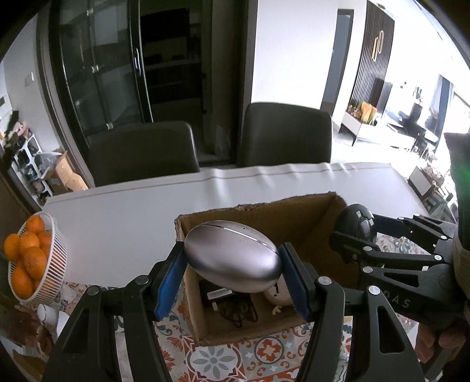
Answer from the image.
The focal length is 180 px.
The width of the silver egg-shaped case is 40 mm.
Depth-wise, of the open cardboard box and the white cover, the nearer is the open cardboard box.
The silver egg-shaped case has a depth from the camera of 93 mm.
